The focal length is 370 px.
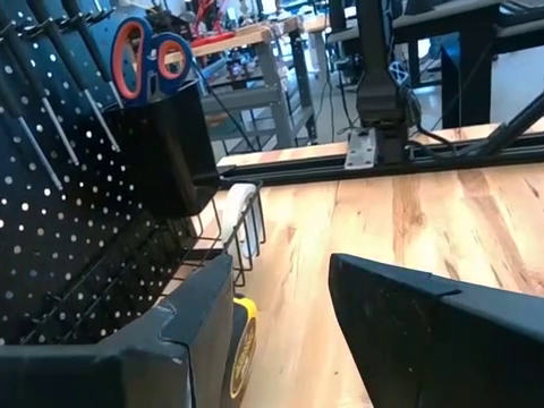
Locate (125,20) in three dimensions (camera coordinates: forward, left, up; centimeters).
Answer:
(34.3, 14.0, 17.4)

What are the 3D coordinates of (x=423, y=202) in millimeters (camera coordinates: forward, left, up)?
(551, -222, 2)

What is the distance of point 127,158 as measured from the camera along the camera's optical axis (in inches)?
15.89

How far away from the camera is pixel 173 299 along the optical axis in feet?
0.239

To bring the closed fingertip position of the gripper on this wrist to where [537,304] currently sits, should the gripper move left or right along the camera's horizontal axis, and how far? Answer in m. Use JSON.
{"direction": "right", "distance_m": 0.034}

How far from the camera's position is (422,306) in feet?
0.218

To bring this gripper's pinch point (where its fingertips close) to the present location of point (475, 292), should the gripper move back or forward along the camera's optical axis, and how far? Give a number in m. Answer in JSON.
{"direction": "back", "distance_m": 0.047}

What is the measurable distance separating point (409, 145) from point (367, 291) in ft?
1.964

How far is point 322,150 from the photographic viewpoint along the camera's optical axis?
2.580 feet

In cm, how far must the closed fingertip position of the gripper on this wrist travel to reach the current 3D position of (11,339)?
29.1

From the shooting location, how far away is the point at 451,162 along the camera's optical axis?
1.982 feet

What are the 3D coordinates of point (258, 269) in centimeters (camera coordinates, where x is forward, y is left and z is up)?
(50.2, 1.9, -8.9)

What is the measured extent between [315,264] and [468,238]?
190 millimetres

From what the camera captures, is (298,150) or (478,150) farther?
(298,150)

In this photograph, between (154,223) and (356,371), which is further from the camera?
(154,223)

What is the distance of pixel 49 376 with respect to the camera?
0.113ft

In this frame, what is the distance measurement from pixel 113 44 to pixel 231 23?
191.9 centimetres

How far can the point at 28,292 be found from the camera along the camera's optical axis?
30.1cm

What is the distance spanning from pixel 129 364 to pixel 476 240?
49.3 centimetres

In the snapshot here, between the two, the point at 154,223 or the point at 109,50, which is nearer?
the point at 109,50

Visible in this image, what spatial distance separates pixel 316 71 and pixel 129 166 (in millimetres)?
2826

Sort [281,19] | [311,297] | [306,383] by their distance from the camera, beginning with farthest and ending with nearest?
1. [281,19]
2. [311,297]
3. [306,383]

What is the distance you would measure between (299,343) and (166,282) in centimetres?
19.6

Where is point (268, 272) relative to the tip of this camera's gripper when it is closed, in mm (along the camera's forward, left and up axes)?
(381, 11, -71)

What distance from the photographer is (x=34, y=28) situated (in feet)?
1.030

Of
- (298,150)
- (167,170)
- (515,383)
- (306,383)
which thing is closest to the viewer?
(515,383)

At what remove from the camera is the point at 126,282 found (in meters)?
0.406
